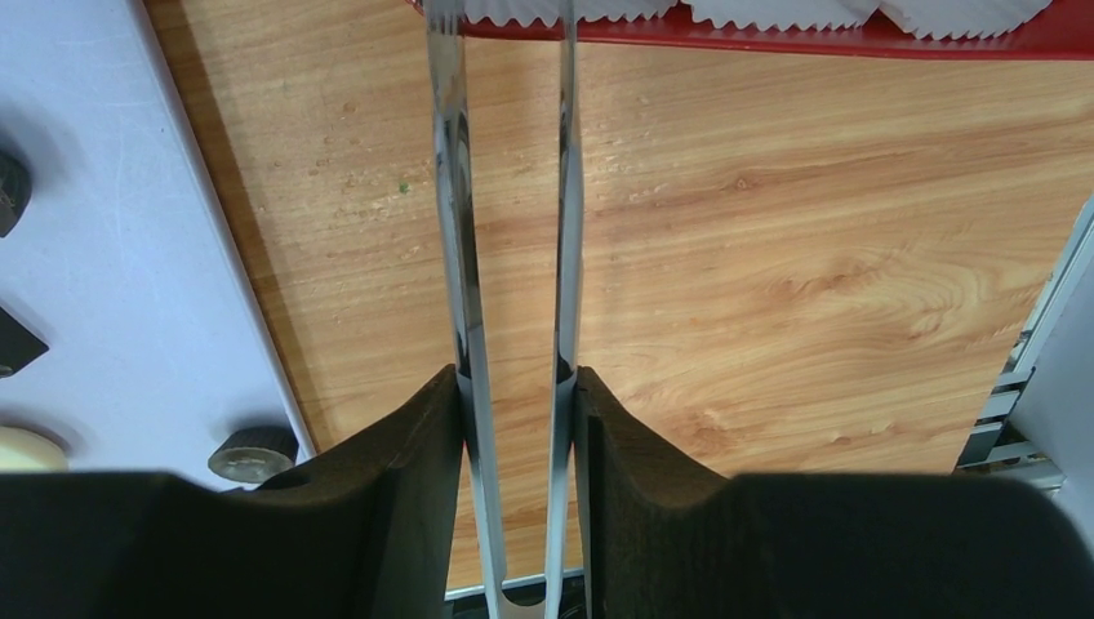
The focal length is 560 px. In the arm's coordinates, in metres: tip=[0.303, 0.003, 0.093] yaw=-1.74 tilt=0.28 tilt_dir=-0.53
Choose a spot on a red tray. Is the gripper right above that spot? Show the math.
Red tray: pixel (1054, 38)
Spot straight below the gripper: (506, 245)
Error right in the picture: about 0.136 m
Error up in the picture: about 0.079 m
Picture right, in the arm's axes = (cos(yaw), sin(yaw)) = (cos(-1.74), sin(-1.74)) = (-0.168, -0.986)
Picture up, in the arm's axes = (-sin(yaw), cos(yaw)) = (0.986, -0.168)
Move = error right * picture right + error up * picture up = 0.136 * (-0.168, -0.986) + 0.079 * (0.986, -0.168) = (0.055, -0.147) m
New position = tip + move = (0.303, 0.003) + (0.055, -0.147) = (0.358, -0.144) m
Distance to move = sqrt(0.055^2 + (-0.147)^2) = 0.157 m
Lined up (within 0.02 m)? 0.157 >= 0.02, so no
